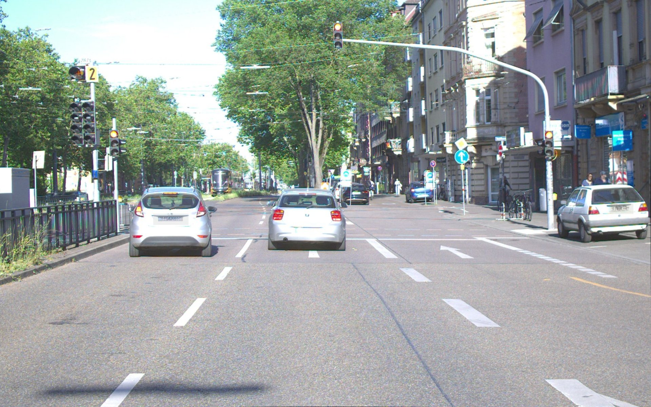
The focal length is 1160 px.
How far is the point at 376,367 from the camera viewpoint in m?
9.75

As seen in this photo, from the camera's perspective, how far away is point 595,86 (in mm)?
42606

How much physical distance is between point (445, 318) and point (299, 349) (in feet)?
9.26

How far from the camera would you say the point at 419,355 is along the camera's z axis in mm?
10454

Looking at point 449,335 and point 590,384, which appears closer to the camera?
point 590,384

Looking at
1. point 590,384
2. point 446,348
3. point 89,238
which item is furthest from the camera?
point 89,238

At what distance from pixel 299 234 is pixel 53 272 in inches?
298

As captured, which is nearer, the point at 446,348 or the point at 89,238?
the point at 446,348

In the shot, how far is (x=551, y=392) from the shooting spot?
867 cm

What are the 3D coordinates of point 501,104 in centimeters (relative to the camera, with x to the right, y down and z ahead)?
(1067, -566, 6958)

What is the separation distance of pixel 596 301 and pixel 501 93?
181 ft

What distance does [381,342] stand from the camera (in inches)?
442

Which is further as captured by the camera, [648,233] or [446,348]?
[648,233]

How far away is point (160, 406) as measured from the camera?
8.03 m

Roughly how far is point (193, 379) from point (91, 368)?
943mm

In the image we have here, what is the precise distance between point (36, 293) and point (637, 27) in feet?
94.1

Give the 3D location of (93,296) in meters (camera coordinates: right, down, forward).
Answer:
(-3.04, 1.28, 15.35)

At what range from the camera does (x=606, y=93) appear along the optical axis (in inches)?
1621

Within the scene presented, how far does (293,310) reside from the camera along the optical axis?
45.3 ft

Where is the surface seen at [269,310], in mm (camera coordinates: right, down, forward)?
(-643, 1318, 13852)

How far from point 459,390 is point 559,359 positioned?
1.87 m

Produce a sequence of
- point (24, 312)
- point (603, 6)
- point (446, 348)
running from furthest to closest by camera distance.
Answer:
point (603, 6), point (24, 312), point (446, 348)

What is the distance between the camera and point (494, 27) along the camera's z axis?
71.2 metres
